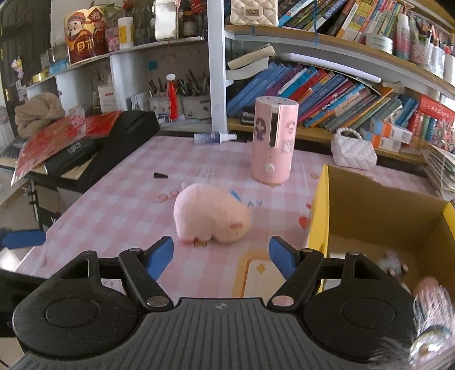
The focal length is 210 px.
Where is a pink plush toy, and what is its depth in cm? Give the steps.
Position in the image: (207, 212)
Endpoints: (173, 213), (249, 212)
Size in pixels = √((249 - 173)² + (213 - 212)²) = 76 px
True size ≈ 10.3 cm
Depth = focal length · true size / size in pixels = 210 · 10.3 / 76 = 28.5 cm
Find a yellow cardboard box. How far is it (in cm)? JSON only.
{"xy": [357, 213], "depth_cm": 26.2}
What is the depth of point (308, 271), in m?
0.073
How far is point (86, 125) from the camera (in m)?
0.603
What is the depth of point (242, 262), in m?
0.275
